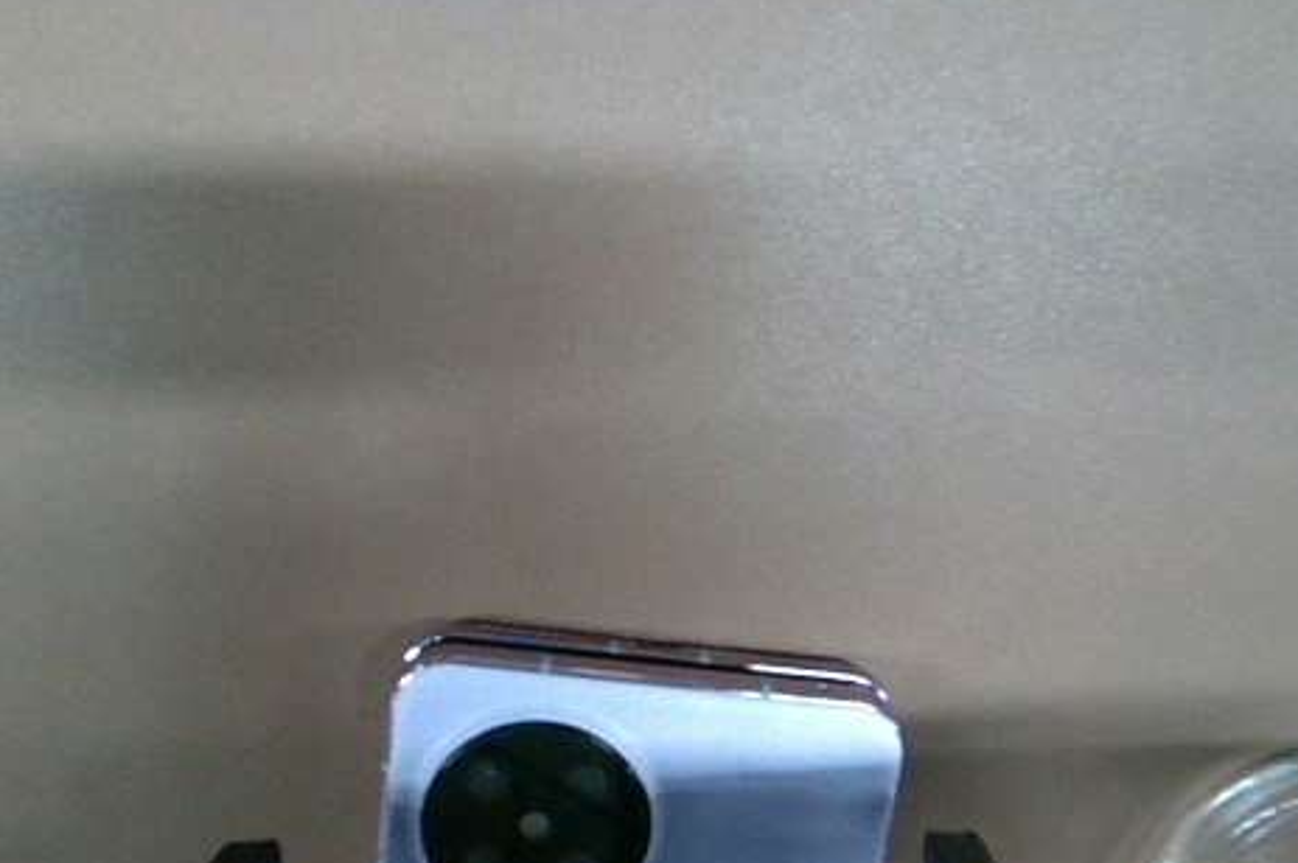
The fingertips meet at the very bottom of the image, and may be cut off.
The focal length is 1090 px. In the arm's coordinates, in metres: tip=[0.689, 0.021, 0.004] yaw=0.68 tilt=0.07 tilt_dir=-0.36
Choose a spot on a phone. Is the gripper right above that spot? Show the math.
Phone: at (634, 827)
Spot straight below the gripper: (605, 855)
Error right in the picture ≈ 0.004 m
Error up in the picture ≈ 0.005 m
Picture right, in the arm's axes = (cos(yaw), sin(yaw)) = (cos(0.68), sin(0.68)) = (0.778, 0.629)
Picture up, in the arm's axes = (-sin(yaw), cos(yaw)) = (-0.629, 0.778)
Move = error right × picture right + error up × picture up = 0.004 × (0.778, 0.629) + 0.005 × (-0.629, 0.778) = (0.000, 0.006) m
Goal = tip + move = (0.689, 0.021) + (0.000, 0.006) = (0.689, 0.027) m
Length of the move = √(0.000² + 0.006²) = 0.006 m
Lined up (within 0.02 m)? 0.006 < 0.02, so yes
